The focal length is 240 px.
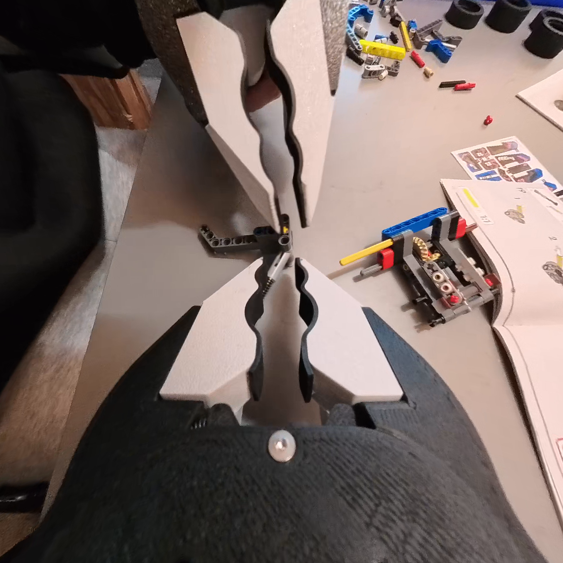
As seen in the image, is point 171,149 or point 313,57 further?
point 171,149

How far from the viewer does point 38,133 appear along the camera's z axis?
17.7cm

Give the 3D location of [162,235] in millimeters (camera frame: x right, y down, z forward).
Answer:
(-87, -33, 171)

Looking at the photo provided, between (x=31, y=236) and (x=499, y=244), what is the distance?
0.346 meters

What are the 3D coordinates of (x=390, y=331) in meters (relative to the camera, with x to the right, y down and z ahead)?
(0.038, 0.018, 0.083)

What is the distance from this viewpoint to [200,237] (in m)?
0.173

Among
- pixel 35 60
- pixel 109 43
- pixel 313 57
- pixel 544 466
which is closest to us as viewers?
pixel 313 57

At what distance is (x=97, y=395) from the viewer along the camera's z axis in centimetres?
13.3

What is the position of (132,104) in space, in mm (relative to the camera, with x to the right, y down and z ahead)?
(-472, -562, 751)

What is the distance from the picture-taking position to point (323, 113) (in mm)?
119

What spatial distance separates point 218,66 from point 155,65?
161.0 centimetres

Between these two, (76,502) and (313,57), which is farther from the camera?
(313,57)

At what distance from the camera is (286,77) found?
0.370 ft

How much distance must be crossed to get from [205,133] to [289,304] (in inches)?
6.73

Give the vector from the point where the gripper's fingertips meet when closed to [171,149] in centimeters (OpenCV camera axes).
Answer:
(-9.2, -9.6, 4.6)

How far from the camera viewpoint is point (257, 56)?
0.138 m

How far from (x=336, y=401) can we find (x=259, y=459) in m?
0.028

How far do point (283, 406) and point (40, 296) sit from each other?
211 mm

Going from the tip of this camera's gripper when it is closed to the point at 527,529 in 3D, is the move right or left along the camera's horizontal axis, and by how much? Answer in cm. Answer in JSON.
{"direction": "right", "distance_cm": 13.4}

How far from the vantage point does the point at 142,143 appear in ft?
0.885

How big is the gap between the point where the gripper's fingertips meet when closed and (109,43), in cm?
22.1

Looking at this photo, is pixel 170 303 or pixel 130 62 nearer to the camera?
pixel 170 303

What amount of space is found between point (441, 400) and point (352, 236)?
141mm

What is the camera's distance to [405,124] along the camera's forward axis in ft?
0.776

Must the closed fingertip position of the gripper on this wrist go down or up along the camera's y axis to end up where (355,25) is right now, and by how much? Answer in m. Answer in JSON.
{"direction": "up", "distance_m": 0.304}

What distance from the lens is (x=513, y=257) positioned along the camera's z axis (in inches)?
6.68

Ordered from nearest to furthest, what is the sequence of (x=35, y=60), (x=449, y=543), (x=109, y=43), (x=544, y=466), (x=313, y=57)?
(x=449, y=543)
(x=313, y=57)
(x=544, y=466)
(x=109, y=43)
(x=35, y=60)
